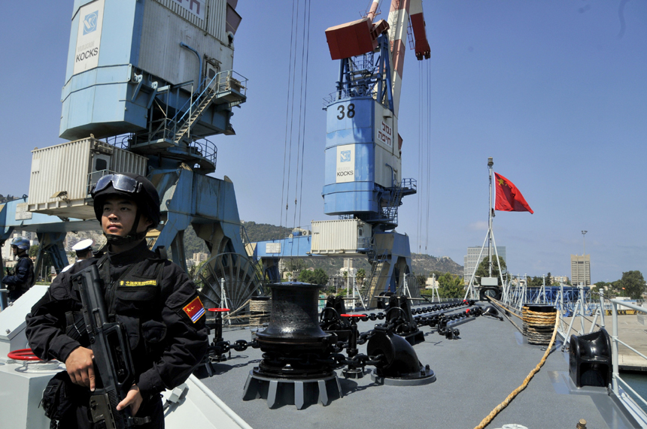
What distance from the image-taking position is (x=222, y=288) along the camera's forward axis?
503 inches

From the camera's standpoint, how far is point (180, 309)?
209 cm

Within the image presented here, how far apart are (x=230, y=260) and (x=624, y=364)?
21549 mm

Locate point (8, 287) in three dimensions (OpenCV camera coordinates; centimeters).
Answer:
(-572, 132, 820)

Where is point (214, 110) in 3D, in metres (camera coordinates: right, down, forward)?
(-4.57, -4.40, 18.98)

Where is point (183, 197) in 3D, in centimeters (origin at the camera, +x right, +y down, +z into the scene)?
(-528, -63, 1709)

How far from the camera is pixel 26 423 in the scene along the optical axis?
9.46 feet

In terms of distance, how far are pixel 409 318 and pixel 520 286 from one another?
484 inches

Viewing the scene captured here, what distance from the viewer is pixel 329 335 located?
499 cm

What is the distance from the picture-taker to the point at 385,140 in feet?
96.1

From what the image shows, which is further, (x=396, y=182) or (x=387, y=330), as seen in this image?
(x=396, y=182)

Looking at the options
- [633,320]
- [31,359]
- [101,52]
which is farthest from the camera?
[633,320]

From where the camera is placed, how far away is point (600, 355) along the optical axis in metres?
5.11

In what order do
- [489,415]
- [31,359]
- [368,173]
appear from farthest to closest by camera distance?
[368,173] > [489,415] > [31,359]

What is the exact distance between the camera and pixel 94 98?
1507 cm

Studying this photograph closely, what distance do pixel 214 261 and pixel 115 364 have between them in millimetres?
17866

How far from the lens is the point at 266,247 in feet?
101

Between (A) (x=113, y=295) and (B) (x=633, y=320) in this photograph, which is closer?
(A) (x=113, y=295)

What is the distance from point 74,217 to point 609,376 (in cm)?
1661

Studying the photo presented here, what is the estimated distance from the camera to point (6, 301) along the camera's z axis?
11023 mm

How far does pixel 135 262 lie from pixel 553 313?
361 inches

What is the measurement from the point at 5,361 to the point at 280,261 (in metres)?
31.7

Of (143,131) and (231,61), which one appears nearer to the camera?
(143,131)
